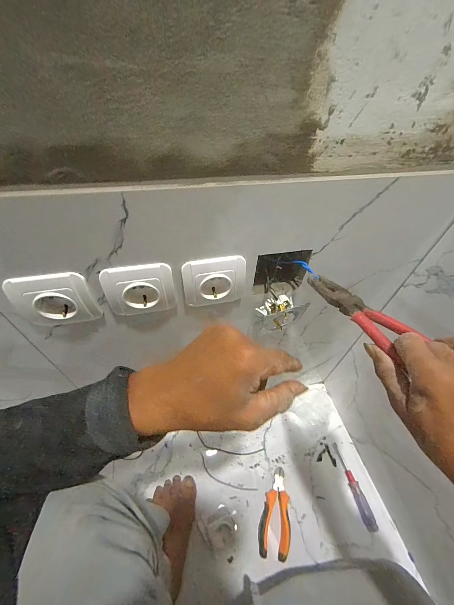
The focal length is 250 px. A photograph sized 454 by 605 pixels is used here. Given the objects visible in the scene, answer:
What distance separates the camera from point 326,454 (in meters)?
0.628

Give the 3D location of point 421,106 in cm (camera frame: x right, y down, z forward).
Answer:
(19.1, -19.2, 24.5)

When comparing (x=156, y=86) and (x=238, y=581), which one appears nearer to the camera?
(x=156, y=86)

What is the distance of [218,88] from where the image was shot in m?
0.193

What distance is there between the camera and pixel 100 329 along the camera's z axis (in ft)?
1.139

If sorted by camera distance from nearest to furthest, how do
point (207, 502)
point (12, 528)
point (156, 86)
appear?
point (156, 86) < point (12, 528) < point (207, 502)

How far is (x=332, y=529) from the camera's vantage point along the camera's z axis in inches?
21.04

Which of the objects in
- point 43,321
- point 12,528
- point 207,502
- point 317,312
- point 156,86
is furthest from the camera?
point 207,502

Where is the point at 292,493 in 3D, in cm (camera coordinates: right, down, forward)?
(15.1, 43.6, 57.2)

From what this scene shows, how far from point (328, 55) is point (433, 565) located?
0.824 meters

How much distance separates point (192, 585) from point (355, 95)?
757mm

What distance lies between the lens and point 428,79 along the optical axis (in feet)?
0.749

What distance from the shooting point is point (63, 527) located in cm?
19.3

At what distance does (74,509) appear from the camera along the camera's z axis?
0.205 metres

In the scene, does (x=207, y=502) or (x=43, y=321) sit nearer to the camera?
(x=43, y=321)

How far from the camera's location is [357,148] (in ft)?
0.842

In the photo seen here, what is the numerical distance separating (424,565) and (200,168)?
0.810m

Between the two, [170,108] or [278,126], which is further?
[278,126]

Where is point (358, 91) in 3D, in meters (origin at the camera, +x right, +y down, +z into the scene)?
(0.115, -0.184, 0.218)

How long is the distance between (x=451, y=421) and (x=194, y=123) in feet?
1.024

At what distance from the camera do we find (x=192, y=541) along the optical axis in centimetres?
50.0

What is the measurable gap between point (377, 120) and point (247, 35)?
148 millimetres

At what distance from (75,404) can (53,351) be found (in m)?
0.151
